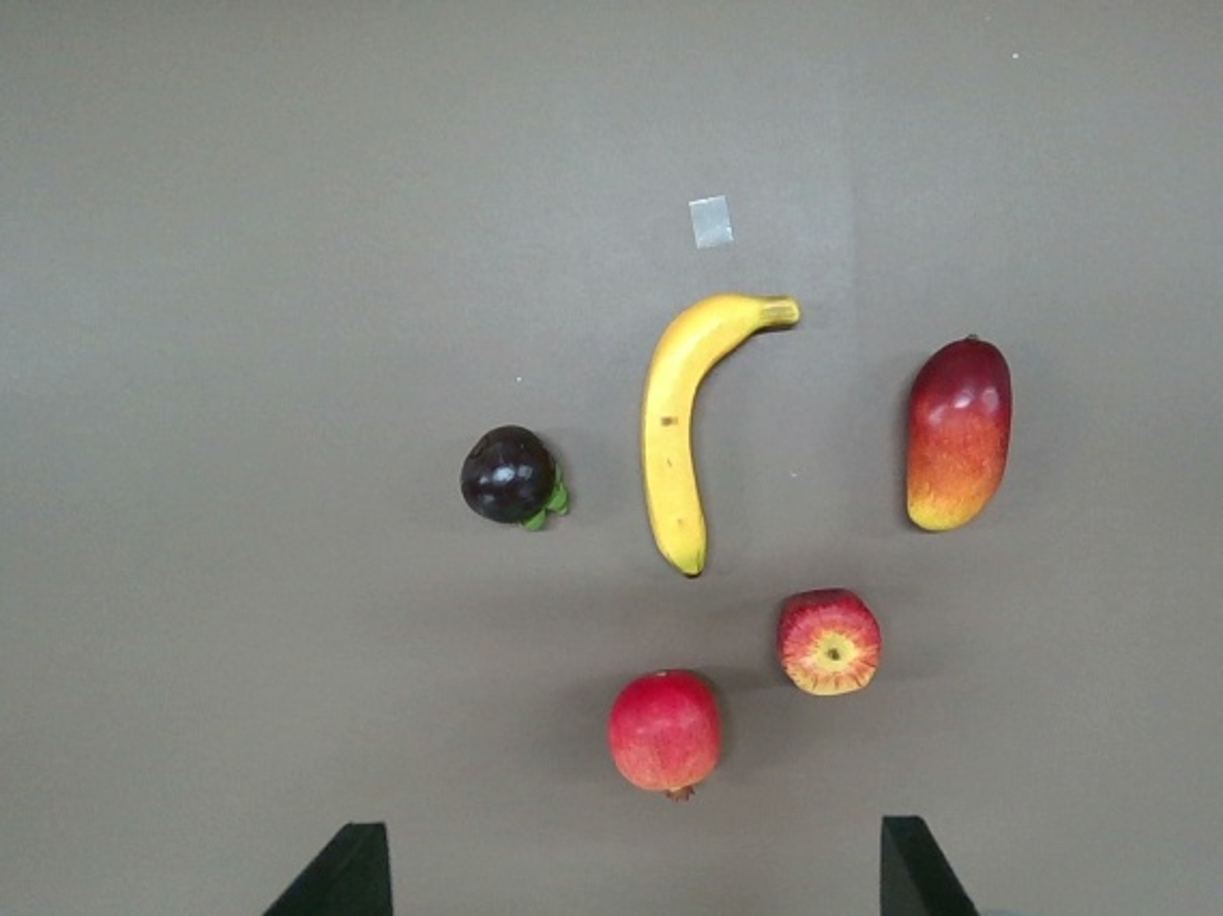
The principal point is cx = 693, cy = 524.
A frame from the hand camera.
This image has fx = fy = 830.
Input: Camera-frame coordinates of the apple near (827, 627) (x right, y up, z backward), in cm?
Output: (8.4, -6.5, -52.3)
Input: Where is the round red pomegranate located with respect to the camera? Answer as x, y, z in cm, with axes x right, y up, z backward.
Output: (-1.7, -12.5, -53.6)
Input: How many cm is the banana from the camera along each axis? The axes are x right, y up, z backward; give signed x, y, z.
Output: (1.5, 12.5, -51.6)
